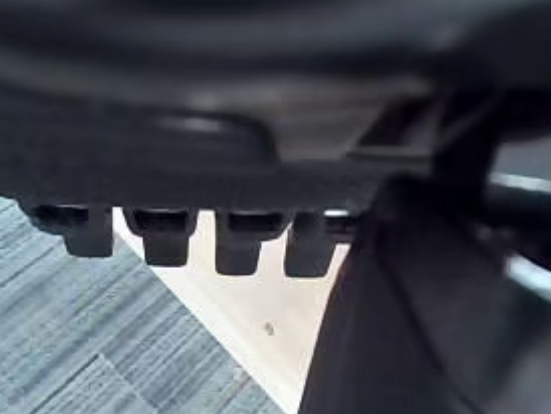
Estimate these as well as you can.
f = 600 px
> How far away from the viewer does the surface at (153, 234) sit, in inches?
About 4.4 inches
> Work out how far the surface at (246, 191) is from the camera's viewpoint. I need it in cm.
About 7.6 centimeters
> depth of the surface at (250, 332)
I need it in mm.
About 647 millimeters
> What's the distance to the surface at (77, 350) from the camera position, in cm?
About 59.1 centimeters
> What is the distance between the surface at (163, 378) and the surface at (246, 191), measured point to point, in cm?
About 59.1 centimeters
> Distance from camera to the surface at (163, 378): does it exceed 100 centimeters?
No
